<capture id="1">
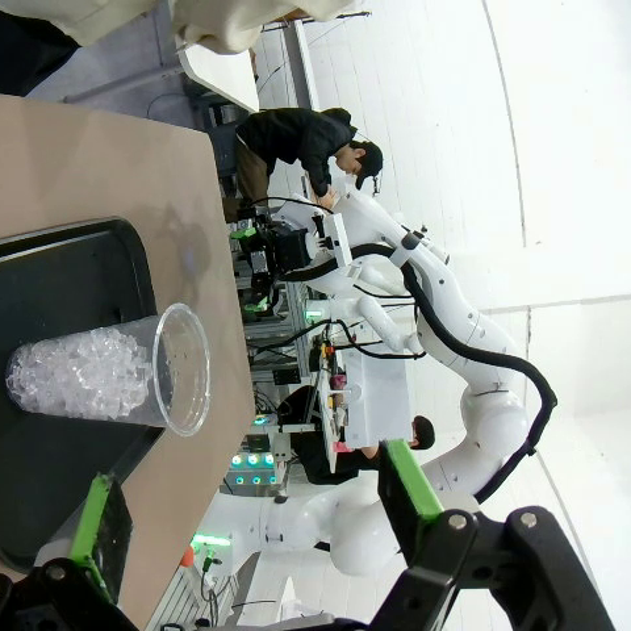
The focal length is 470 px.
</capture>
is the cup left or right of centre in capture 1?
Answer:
left
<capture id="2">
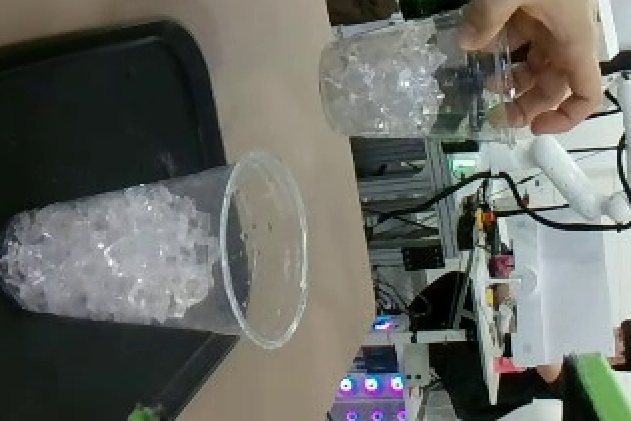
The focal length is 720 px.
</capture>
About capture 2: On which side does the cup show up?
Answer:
left
